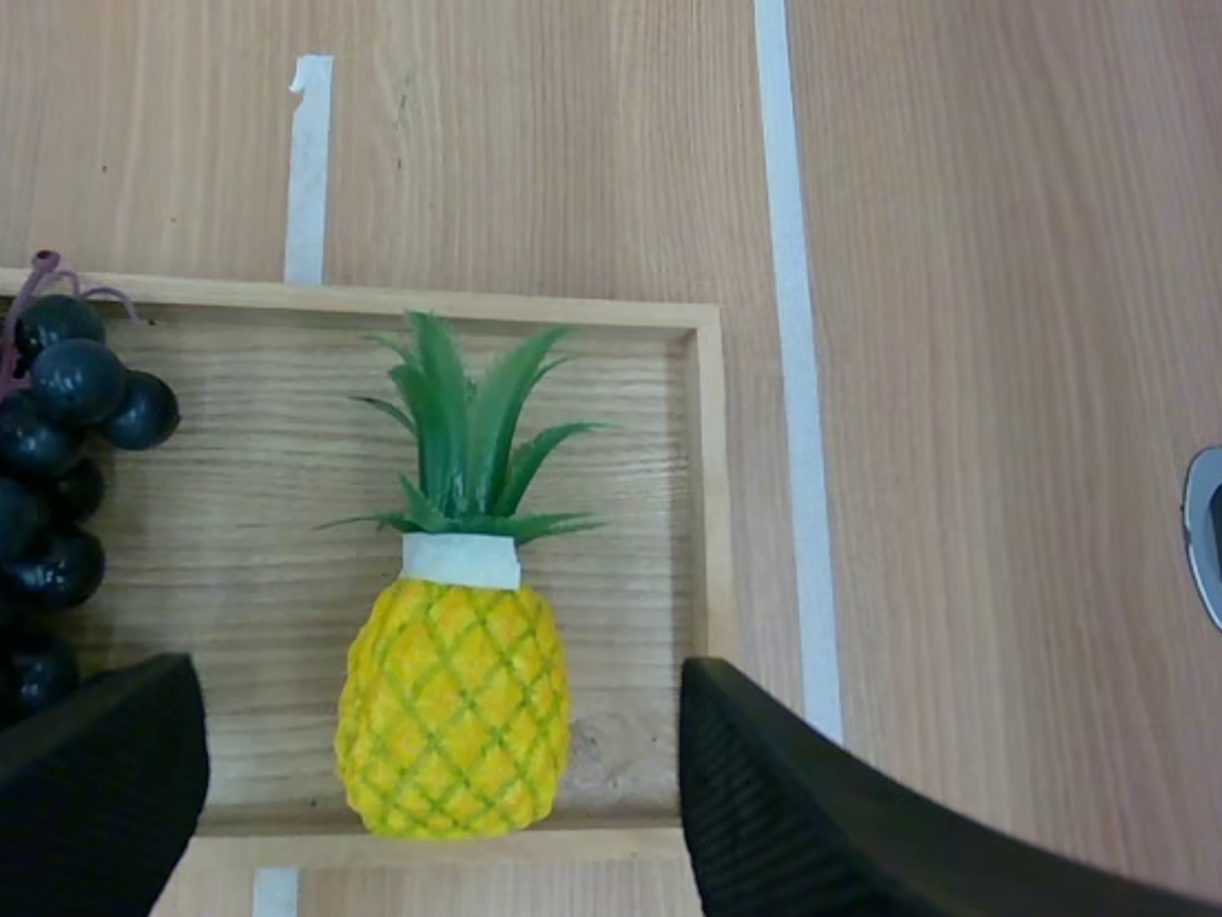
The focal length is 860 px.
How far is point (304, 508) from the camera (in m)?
0.253
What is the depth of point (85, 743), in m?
0.087
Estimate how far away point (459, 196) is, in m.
0.288
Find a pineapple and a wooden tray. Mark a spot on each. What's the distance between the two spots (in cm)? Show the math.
Pineapple: pixel (452, 714), depth ≈ 19.3 cm
Wooden tray: pixel (226, 572), depth ≈ 24.7 cm
Offset in the image plane ≈ 7.5 cm
Depth offset = 24.7 - 19.3 = 5.4 cm
Total distance = √(offset in the image plane² + depth offset²) = √(7.5² + 5.4²) = 9.2 cm
